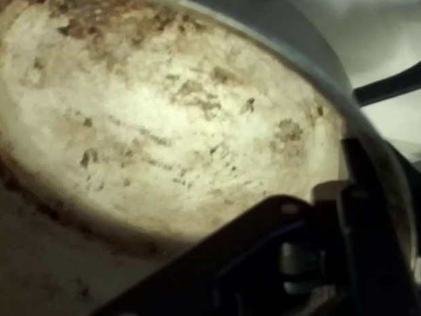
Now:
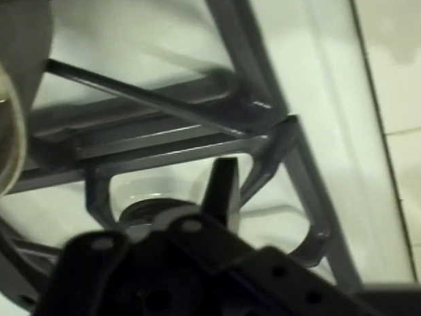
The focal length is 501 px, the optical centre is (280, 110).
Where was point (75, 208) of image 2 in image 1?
hidden
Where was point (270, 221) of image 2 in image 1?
out of view
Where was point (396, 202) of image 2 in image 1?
out of view
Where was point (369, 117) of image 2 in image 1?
out of view
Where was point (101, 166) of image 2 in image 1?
hidden
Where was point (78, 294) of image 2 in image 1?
on the gripper
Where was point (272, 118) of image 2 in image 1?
out of view
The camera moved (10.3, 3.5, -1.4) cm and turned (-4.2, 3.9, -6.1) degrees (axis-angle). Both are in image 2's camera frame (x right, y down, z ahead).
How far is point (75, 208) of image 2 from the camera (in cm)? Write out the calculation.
Match in image 1: hidden, so can't triangulate
Estimated depth: about 37.2 cm
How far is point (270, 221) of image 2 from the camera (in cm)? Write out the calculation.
Match in image 1: out of view, so can't triangulate
Estimated depth: about 36.7 cm
